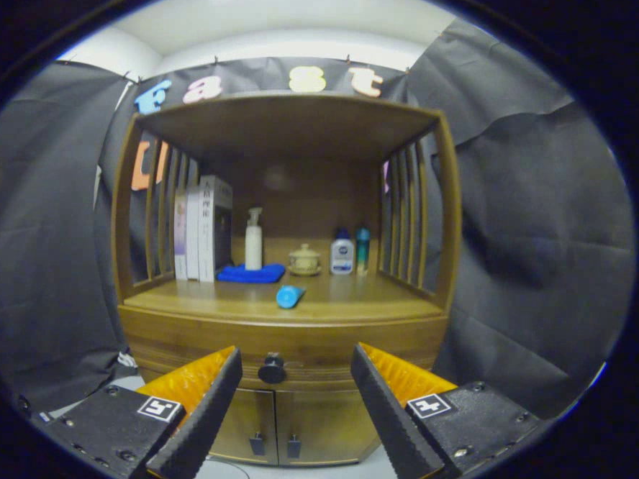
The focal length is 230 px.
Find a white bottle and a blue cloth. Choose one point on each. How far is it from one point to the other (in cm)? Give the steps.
White bottle: pixel (252, 230), depth ≈ 54.1 cm
Blue cloth: pixel (269, 273), depth ≈ 46.7 cm
Gap in the image plane ≈ 12.1 cm
Depth gap = 54.1 − 46.7 = 7.4 cm
Straight-line distance = √(gap in the image plane² + depth gap²) = √(12.1² + 7.4²) = 14.2 cm
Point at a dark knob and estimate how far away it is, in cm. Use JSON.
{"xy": [272, 374], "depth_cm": 22.5}
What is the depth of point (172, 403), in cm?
6.3
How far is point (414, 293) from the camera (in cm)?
35.1
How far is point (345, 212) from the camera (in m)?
0.58
